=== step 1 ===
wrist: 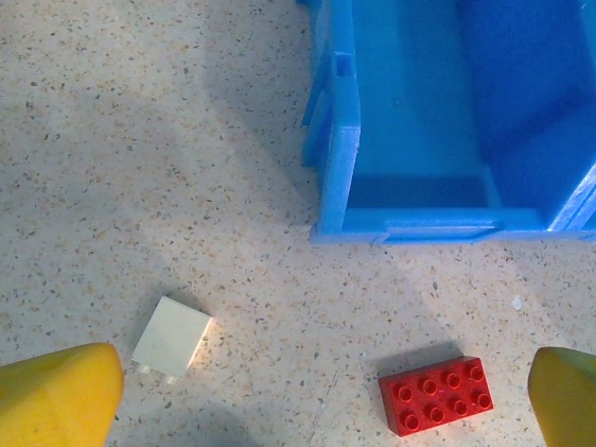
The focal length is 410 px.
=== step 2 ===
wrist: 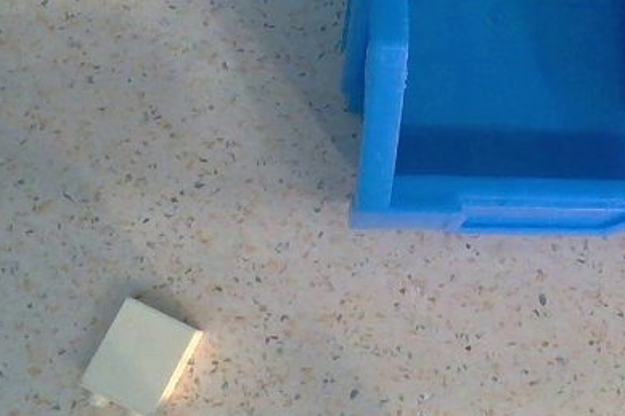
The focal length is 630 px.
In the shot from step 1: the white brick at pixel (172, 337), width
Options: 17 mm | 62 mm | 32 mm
32 mm
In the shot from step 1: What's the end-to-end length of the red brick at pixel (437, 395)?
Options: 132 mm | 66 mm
66 mm
